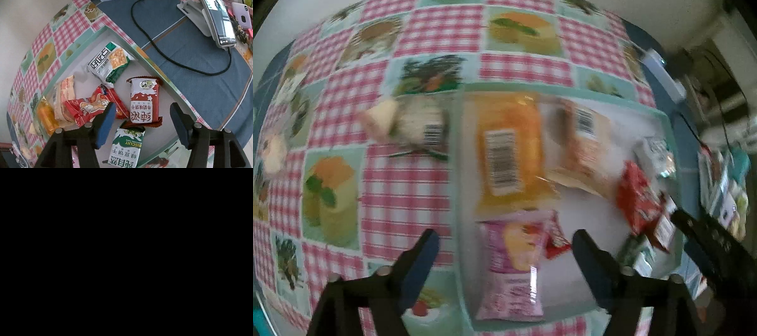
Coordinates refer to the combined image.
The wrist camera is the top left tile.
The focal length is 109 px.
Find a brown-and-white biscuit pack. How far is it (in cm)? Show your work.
Pixel: (144, 101)
Edge pixels: (142, 126), (144, 76)
Size in pixels = √((144 − 142)² + (126 − 76)²) = 50 px
Real size ≈ 7.3 cm
Distance = focal length × real size ÷ size in pixels = 109 × 7.3 ÷ 50 = 15.9 cm
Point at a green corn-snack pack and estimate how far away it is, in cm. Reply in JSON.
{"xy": [110, 62], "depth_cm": 16.6}
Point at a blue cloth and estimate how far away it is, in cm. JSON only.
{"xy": [192, 74], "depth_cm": 17.5}
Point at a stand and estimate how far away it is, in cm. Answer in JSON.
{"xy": [197, 16], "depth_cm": 19.9}
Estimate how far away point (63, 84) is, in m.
0.169
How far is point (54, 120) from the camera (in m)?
0.156
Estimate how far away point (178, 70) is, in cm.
18.0
